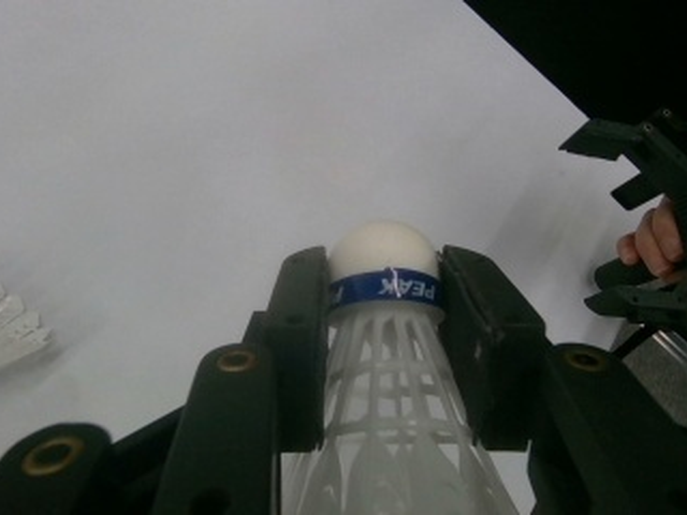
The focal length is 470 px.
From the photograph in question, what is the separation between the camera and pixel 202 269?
26.8 centimetres

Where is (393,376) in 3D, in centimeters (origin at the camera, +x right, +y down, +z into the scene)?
(0.9, 2.2, 8.5)

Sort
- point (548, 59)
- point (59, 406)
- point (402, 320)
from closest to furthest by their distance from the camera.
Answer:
point (402, 320), point (59, 406), point (548, 59)

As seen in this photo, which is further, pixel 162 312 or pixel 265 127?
pixel 265 127

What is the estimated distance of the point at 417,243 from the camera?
4.35 inches

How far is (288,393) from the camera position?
7.7 centimetres

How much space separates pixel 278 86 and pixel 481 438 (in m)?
0.30

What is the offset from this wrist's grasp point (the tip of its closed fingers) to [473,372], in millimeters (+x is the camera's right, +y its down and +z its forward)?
(14, 13, -32)

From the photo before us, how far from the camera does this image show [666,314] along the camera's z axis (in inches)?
9.21

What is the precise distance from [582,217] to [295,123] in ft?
0.82

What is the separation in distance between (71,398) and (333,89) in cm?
26.3

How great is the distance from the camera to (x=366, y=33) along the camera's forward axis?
38.1 centimetres

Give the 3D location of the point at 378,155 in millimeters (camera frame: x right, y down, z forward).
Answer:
(26, -74, 341)

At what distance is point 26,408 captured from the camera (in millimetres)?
217

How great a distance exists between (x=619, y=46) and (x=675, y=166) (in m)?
0.39

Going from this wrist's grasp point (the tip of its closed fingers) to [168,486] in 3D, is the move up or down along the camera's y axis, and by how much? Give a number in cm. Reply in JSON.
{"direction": "down", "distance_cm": 1.6}

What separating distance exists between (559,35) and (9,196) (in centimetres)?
57.7

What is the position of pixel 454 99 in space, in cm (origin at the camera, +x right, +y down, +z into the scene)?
(9.2, -13.2, 38.8)

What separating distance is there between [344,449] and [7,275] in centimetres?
23.2

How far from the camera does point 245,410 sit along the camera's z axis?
6.0 centimetres

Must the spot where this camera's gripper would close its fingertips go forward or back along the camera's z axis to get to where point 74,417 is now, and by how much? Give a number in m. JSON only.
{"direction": "forward", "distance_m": 0.109}

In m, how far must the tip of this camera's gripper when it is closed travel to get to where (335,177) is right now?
0.22

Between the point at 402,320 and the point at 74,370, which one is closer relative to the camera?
the point at 402,320

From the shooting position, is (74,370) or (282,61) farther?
(282,61)

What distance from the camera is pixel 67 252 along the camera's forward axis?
0.25 metres

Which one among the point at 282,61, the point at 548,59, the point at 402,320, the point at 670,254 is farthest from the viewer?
the point at 548,59

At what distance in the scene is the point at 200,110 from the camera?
303 mm
